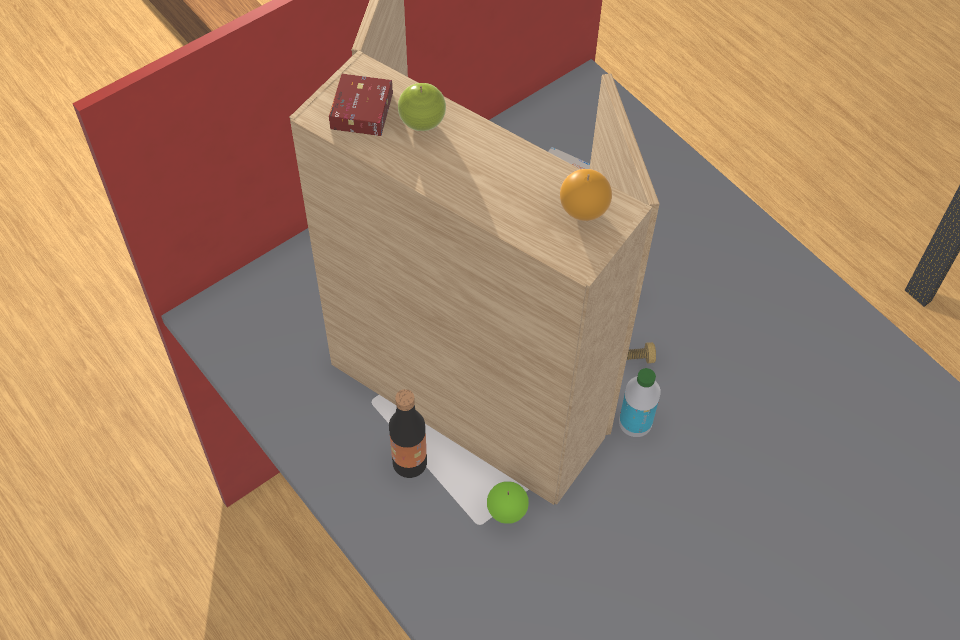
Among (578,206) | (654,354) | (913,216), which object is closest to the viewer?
(578,206)

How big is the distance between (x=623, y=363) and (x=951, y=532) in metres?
0.649

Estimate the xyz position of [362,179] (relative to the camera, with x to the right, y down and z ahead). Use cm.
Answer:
(-16.2, -19.4, 176.1)

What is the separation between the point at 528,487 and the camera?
218.7 centimetres

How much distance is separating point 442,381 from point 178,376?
716mm

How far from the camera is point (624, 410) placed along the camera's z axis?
7.229 ft

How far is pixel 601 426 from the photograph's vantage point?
2.163m

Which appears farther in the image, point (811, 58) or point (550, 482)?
point (811, 58)

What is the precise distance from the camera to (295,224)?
2.451 metres

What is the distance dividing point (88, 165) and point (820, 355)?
2.238 metres

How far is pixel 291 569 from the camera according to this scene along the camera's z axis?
3001 millimetres

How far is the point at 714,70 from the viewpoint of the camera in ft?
12.722

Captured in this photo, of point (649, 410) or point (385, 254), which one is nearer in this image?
point (385, 254)

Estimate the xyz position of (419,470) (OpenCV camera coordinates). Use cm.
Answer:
(-10.4, 25.8, 218.9)

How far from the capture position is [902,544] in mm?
2145

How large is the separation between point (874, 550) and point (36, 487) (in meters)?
1.993

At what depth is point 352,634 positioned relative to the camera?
9.575ft

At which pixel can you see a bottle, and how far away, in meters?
(640, 404), 2.152 meters
